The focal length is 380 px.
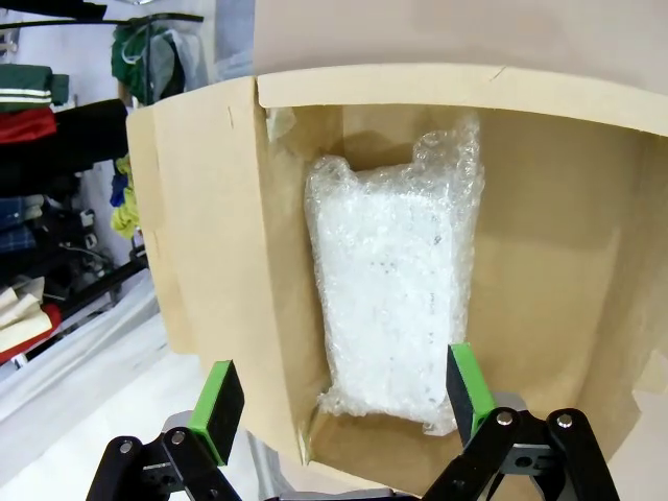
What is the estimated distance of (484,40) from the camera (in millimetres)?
169

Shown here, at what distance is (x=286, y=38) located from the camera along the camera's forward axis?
0.701 ft

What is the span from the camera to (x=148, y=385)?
1238 mm

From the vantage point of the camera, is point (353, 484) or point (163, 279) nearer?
point (353, 484)

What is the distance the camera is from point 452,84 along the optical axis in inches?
4.29

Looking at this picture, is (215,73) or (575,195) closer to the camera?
(575,195)

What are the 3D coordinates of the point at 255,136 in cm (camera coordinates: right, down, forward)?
(-3.4, -5.1, 15.1)

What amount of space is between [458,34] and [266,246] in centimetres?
15.1

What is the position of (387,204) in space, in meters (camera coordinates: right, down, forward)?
(0.023, -0.024, 0.172)

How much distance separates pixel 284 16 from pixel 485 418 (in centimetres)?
24.3

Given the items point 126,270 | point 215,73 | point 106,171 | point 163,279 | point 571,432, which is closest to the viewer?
point 571,432

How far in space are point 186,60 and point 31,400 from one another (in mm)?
1403

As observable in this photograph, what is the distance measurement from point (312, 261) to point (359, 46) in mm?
129

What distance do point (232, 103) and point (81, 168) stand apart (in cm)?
120.4

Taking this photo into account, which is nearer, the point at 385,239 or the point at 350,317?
the point at 385,239

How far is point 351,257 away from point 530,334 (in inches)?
5.24

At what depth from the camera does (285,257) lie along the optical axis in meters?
0.188

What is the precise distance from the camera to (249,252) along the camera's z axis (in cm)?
18.2

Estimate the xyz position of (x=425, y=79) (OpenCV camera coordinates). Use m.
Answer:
(0.029, -0.058, 0.112)

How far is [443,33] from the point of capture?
0.176 m

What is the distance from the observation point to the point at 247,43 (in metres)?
1.184

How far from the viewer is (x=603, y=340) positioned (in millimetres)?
193

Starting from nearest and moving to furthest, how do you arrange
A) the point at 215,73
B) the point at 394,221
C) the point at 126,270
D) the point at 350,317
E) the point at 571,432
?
the point at 571,432, the point at 394,221, the point at 350,317, the point at 215,73, the point at 126,270
